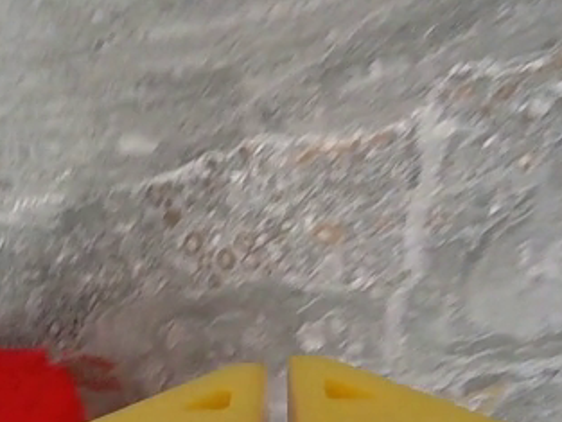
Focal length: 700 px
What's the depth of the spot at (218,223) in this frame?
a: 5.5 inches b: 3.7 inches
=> a
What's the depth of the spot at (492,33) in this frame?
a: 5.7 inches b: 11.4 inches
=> a
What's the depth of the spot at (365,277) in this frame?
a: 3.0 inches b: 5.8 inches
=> b
